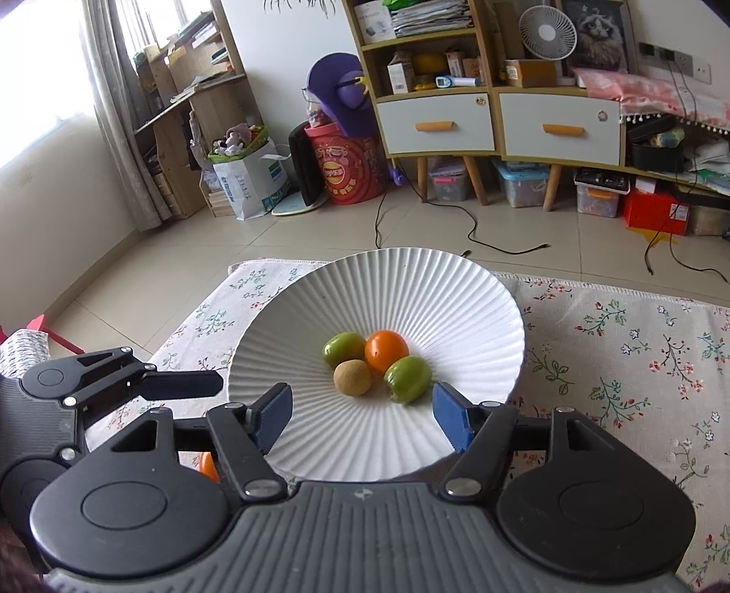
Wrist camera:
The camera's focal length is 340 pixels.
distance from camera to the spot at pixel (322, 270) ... 12.0 in.
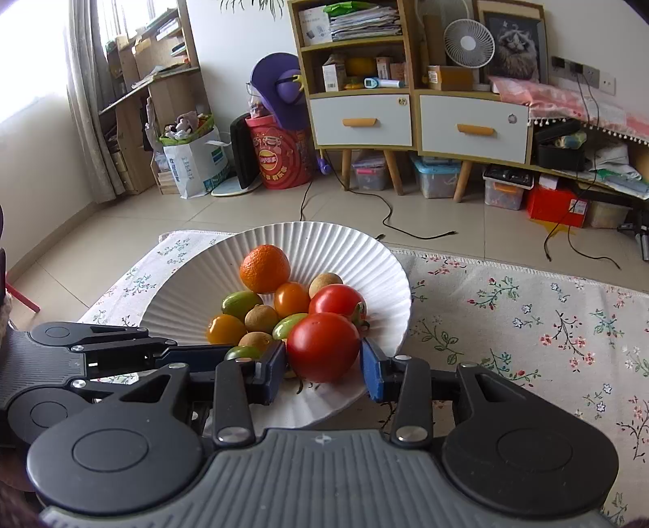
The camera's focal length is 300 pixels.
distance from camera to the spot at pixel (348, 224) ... 38.7 in.
